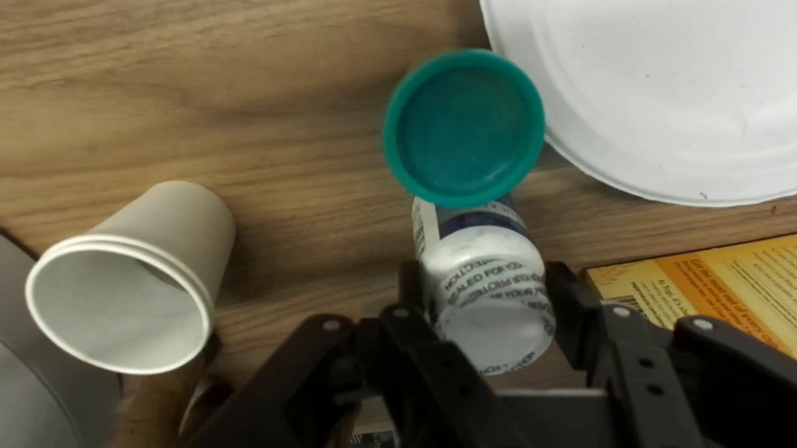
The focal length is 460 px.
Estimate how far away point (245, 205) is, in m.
0.22
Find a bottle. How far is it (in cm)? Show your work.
Position in the image: (485, 267)
Opposite edges: (473, 208), (498, 374)
Size in pixels = √((498 - 473)² + (374 - 208)²) = 168 px
Real size ≈ 5.7 cm
Depth = focal length · real size / size in pixels = 460 · 5.7 / 168 = 15.6 cm
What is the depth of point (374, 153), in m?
0.20
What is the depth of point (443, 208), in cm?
17.2
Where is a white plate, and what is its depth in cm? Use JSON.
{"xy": [672, 118], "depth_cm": 19.3}
